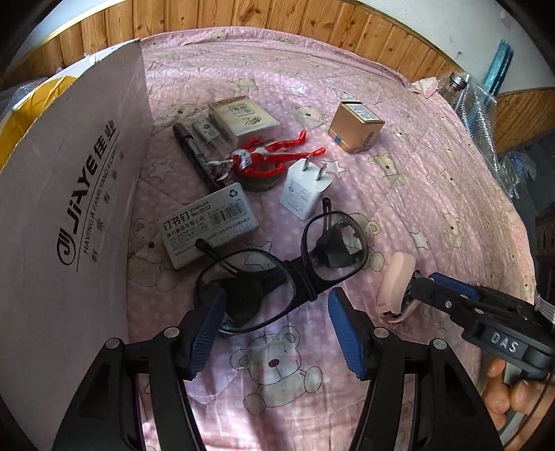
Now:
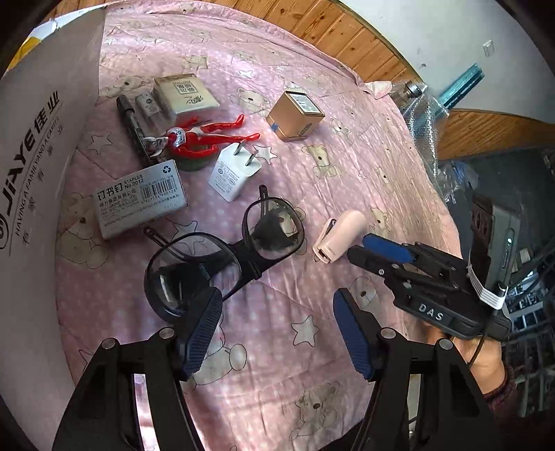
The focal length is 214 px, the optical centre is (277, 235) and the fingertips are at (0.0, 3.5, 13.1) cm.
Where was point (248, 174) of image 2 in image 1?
[320, 189]
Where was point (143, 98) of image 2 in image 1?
[200, 123]
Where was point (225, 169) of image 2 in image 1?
[296, 186]
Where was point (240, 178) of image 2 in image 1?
[313, 194]
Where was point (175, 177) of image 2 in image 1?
[243, 200]
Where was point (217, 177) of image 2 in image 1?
[288, 195]
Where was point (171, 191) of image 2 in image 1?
[241, 215]
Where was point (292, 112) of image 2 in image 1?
[352, 123]
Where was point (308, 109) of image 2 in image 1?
[367, 117]
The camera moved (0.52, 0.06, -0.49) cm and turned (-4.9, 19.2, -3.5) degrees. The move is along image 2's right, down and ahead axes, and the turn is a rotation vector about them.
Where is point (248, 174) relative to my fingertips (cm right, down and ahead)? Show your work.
In image 1: (320, 189)
Lens distortion: small
Corrected for the turn = (320, 189) rotated by (4.9, -19.2, 3.5) degrees = (251, 171)
Parallax in x = 251 - 248 = 3 px, too small to triangulate
Depth by eye ≈ 15.4 cm
Right of the camera ≈ -2.2 cm
Down from the camera ≈ -4.5 cm
From the fingertips = (right, down, depth) - fingertips = (-2.2, -4.5, 15.4) - (0.0, 3.5, 13.1) = (-2.2, -8.0, 2.3) cm
Would the fingertips close on that exact spot? no
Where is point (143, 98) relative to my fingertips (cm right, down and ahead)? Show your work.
In image 1: (200, 123)
Lens distortion: too large to triangulate
Depth by eye ≈ 16.1 cm
Right of the camera ≈ -14.5 cm
Down from the camera ≈ -14.9 cm
From the fingertips = (right, down, depth) - fingertips = (-14.5, -14.9, 16.1) - (0.0, 3.5, 13.1) = (-14.5, -18.4, 3.0) cm
Would the fingertips close on that exact spot? no
